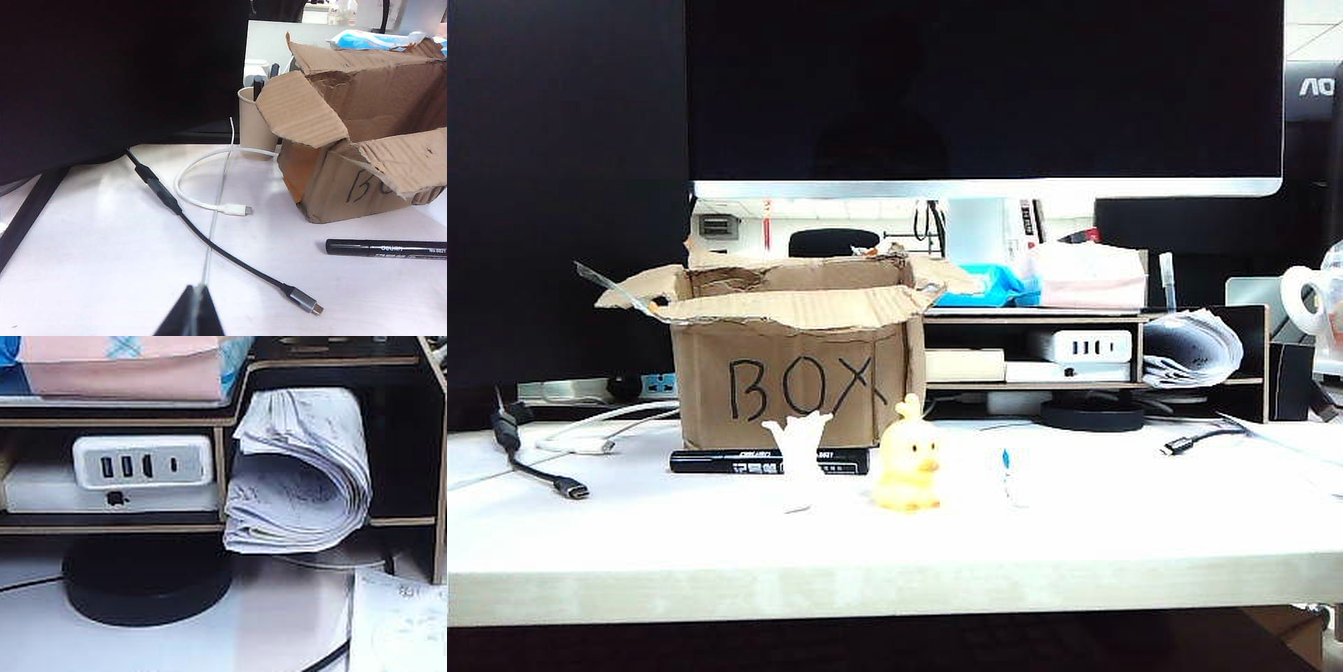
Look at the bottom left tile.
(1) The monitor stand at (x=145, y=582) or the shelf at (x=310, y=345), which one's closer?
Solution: The monitor stand.
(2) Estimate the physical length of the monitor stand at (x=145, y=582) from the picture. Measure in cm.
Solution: 9.4 centimetres.
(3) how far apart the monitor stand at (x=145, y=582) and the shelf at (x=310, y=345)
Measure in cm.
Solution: 20.5 centimetres.
